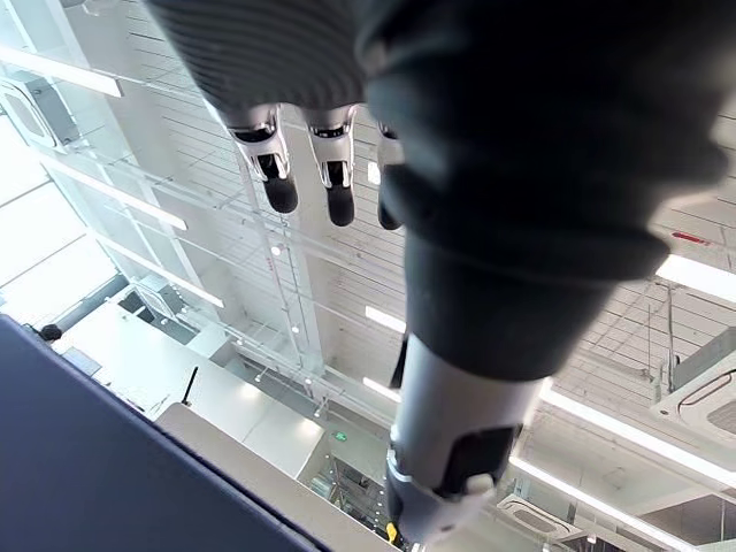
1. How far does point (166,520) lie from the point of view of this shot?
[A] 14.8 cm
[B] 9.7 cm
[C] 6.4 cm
[C]
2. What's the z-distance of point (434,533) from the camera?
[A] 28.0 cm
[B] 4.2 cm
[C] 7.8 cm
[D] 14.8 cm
[C]
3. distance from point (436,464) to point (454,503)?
1.0 cm
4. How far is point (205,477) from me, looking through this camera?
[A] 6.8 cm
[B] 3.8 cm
[A]
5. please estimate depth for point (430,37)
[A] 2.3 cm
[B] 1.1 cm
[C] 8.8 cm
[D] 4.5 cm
[D]
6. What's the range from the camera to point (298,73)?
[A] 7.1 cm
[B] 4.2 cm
[A]
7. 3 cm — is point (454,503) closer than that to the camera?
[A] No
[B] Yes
[A]
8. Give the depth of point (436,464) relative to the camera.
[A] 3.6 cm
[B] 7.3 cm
[B]
